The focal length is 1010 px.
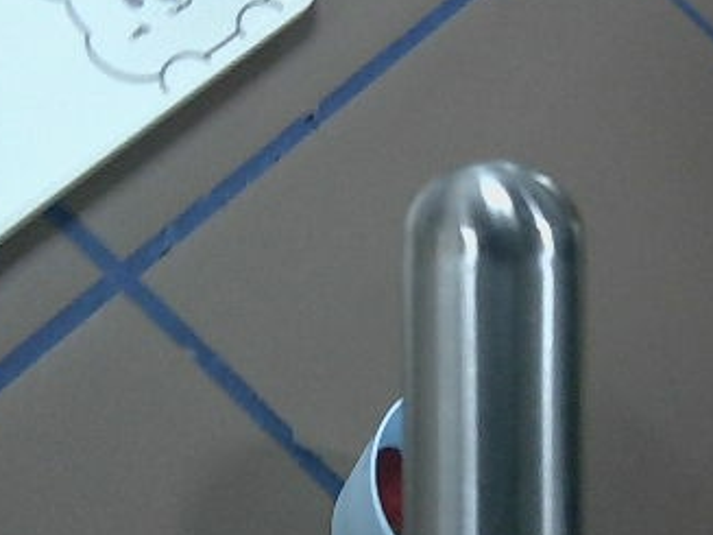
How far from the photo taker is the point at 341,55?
53.8cm

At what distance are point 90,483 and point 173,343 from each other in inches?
2.66

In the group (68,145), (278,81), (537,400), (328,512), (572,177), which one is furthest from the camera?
(572,177)

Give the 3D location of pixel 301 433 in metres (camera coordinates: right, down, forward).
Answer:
(-0.023, 0.071, 0.441)

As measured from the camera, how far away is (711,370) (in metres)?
0.523

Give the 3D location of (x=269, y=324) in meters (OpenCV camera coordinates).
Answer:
(-0.039, 0.025, 0.459)

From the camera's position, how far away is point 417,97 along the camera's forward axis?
54.3 cm

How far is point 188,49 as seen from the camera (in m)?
0.508

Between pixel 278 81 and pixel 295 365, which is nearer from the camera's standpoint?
pixel 295 365

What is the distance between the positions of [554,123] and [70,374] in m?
0.297

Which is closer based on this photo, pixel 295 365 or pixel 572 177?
pixel 295 365

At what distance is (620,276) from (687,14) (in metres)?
0.215

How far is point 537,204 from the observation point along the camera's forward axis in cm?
10.1

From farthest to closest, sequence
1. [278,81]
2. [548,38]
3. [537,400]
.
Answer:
[548,38] > [278,81] > [537,400]

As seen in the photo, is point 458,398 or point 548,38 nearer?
point 458,398

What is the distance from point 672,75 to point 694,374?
0.199m

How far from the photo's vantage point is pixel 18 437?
40.5 cm

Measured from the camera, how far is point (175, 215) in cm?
46.8

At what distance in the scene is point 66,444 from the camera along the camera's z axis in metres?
0.410

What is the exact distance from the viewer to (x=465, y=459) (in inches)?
3.88

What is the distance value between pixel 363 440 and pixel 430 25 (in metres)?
0.247

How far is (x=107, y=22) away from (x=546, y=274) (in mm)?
441

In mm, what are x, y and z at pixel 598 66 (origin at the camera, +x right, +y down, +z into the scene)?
(145, -120, 597)
